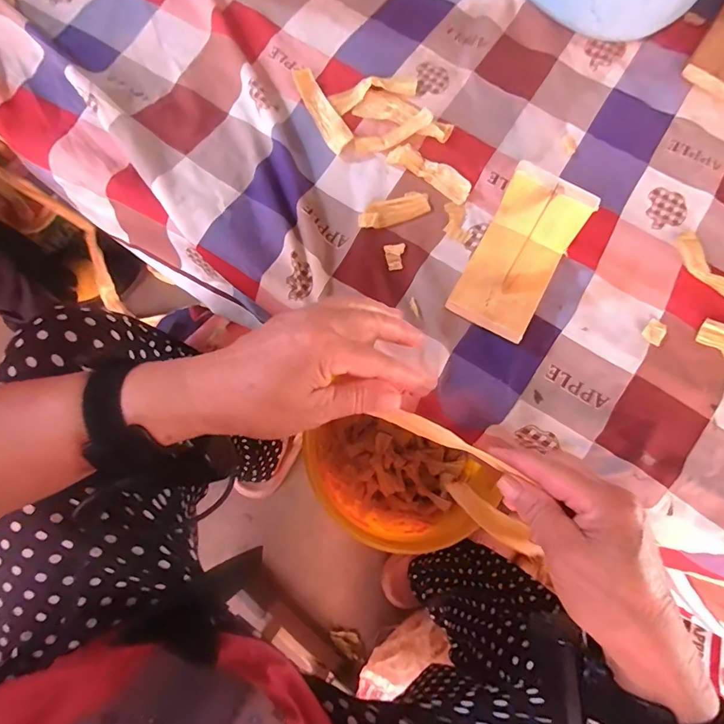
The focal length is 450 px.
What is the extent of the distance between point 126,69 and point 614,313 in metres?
0.596

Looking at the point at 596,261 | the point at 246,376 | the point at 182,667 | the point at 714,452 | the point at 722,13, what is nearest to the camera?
the point at 246,376

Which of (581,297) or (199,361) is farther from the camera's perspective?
(581,297)

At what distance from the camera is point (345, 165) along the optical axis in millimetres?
486

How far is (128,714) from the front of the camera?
0.782ft

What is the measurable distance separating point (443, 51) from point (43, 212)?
63.2 cm

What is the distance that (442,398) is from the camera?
0.423 m

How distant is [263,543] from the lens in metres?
0.747

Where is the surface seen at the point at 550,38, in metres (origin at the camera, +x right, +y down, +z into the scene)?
(0.223, -0.382, 0.533)

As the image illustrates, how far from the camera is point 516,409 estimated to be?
415 mm

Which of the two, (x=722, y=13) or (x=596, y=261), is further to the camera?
(x=722, y=13)

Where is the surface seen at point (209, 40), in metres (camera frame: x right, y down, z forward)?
(-0.176, -0.370, 0.519)

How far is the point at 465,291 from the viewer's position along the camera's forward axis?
1.380 feet

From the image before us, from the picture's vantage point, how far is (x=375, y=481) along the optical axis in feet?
2.121

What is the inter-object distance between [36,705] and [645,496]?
0.448 metres

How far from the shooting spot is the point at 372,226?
457mm

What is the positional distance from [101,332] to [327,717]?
1.140 ft

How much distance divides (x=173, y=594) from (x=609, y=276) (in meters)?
0.489

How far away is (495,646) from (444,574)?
162 millimetres

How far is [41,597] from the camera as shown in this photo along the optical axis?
345 mm

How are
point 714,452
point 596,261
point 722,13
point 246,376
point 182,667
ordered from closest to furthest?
point 246,376 → point 182,667 → point 714,452 → point 596,261 → point 722,13

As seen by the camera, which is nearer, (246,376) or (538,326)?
(246,376)

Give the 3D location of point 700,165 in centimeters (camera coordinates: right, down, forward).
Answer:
(36.3, -21.1, 48.3)
